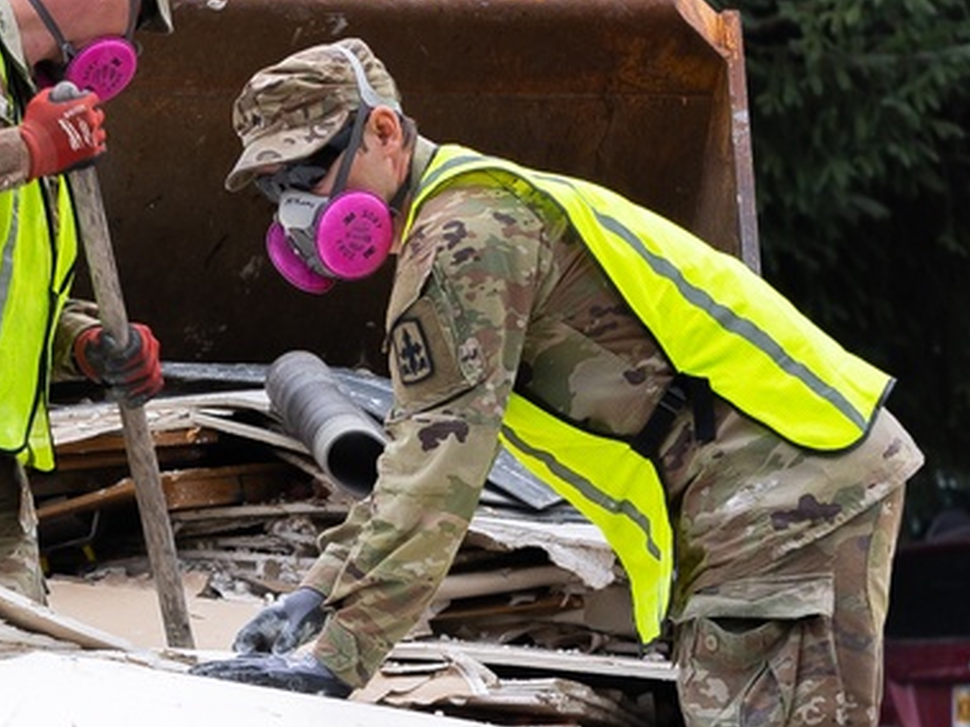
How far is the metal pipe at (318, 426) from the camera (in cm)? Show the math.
Opposite edges: (269, 368), (376, 479)
Actual size ≈ 28.4 cm
Size in pixels = √((376 − 269)² + (479 − 368)²) = 154 px
Focal length ≈ 8170 px
Depth = focal length × actual size / size in pixels = 8170 × 28.4 / 154 = 1506.7 cm
